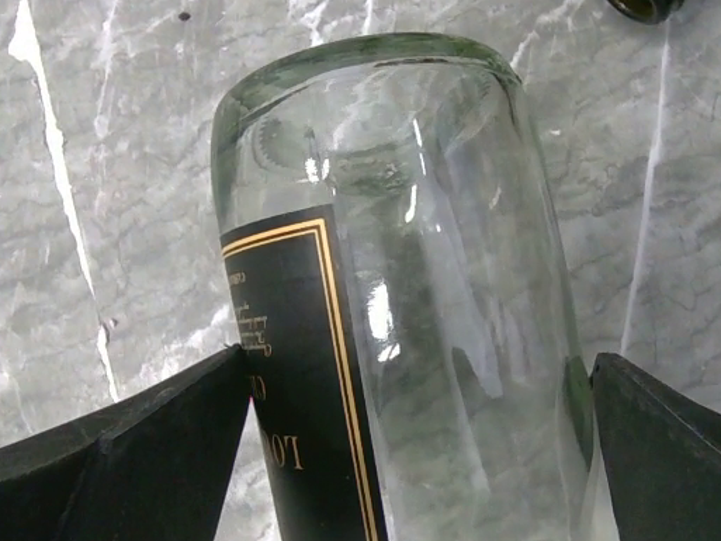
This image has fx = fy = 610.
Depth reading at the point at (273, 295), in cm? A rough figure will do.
Approx. 13 cm
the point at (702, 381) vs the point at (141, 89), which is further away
The point at (141, 89)
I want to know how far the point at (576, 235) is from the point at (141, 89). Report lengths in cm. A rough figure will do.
Approx. 15 cm
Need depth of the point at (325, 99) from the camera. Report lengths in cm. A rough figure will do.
Approx. 12 cm
